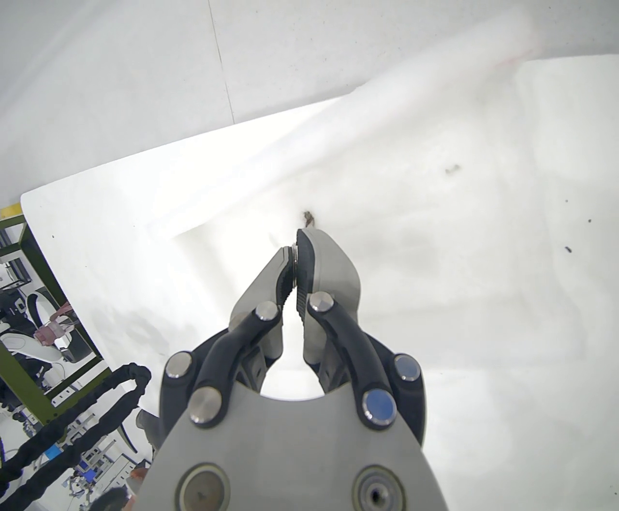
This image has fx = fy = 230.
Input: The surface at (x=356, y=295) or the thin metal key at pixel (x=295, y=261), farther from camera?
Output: It would be the thin metal key at pixel (x=295, y=261).
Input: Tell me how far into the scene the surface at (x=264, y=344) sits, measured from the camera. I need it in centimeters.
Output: 7.9 cm, roughly.
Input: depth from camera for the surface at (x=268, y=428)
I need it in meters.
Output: Estimated at 0.053 m.
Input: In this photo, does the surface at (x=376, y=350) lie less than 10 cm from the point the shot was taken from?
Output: Yes.
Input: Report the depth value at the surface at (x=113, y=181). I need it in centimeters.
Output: Maybe 25.7 cm.
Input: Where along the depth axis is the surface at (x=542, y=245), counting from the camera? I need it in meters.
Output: 0.122 m or so.
